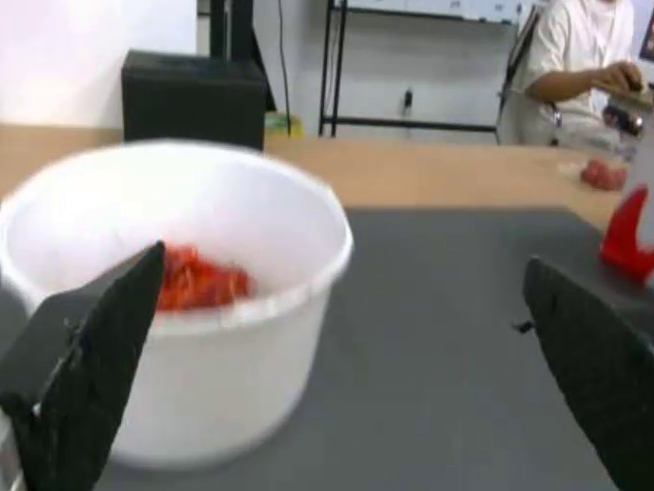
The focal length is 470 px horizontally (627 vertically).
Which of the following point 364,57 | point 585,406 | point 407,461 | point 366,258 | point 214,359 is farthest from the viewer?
point 364,57

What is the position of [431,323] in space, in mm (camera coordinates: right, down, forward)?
(99, 56, 450)

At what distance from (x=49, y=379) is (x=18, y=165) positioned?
0.655 m

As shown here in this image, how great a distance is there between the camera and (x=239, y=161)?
0.426 metres

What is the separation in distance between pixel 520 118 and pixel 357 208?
197.0cm

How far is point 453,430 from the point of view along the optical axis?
1.157ft

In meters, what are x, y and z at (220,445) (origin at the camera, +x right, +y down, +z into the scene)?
(-0.069, 0.097, 0.299)

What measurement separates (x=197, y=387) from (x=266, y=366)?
0.139 feet

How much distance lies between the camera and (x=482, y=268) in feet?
1.797

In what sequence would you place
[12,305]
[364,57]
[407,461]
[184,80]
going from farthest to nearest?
[364,57]
[184,80]
[12,305]
[407,461]

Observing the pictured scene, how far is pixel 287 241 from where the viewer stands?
0.401m

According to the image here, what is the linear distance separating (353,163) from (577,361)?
682mm

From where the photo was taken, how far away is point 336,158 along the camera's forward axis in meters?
0.790

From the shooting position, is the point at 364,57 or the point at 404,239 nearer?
the point at 404,239

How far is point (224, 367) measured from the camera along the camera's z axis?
0.270 m

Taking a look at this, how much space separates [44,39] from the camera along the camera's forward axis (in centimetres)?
70.8

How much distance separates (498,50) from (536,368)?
3.487 metres

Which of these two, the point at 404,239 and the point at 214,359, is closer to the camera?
the point at 214,359

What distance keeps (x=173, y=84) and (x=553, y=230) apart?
548 mm

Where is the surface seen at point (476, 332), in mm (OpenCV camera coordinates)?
(140, 62, 448)

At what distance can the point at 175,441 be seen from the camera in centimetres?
28.8

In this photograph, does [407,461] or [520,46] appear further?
[520,46]

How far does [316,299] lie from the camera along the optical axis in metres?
0.293
